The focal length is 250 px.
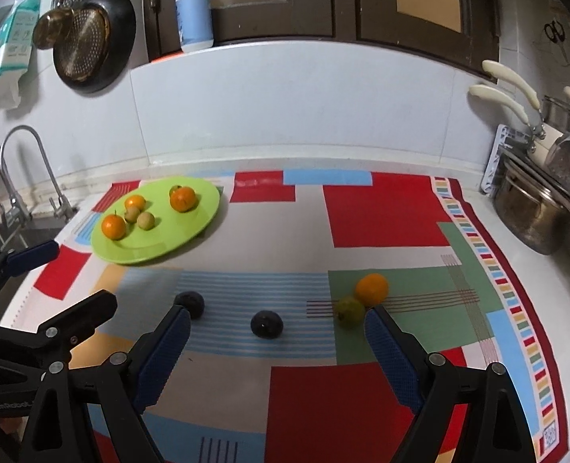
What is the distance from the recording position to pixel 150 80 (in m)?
0.324

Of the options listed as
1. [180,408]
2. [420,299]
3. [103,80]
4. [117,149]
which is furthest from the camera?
[117,149]

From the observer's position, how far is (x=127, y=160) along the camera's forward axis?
42.3cm

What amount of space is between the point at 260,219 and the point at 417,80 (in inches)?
13.94

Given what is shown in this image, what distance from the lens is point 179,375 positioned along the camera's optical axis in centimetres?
17.0

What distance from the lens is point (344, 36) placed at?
1.078 ft

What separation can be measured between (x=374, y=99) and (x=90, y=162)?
1.979 feet

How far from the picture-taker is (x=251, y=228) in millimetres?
326

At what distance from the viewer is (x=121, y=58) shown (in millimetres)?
274

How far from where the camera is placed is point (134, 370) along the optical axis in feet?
0.196

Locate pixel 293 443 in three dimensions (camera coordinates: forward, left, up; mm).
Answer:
(129, -8, -153)

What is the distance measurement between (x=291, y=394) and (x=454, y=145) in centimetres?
49.6

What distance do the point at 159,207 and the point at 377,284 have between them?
0.342 meters

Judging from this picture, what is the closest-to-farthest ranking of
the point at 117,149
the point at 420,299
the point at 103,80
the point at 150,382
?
the point at 150,382
the point at 420,299
the point at 103,80
the point at 117,149

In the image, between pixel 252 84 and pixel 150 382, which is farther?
pixel 252 84

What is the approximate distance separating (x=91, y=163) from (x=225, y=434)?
583mm

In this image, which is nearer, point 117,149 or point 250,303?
point 250,303

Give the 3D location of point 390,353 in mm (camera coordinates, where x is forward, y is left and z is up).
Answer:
(79, -41, -46)

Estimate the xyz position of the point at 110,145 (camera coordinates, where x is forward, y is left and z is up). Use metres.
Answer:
(0.398, 0.363, 0.184)

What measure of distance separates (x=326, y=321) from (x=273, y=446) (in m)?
0.122

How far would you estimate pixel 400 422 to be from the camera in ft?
0.436

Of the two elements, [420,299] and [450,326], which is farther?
[420,299]

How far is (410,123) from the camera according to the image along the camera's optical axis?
36.8 cm
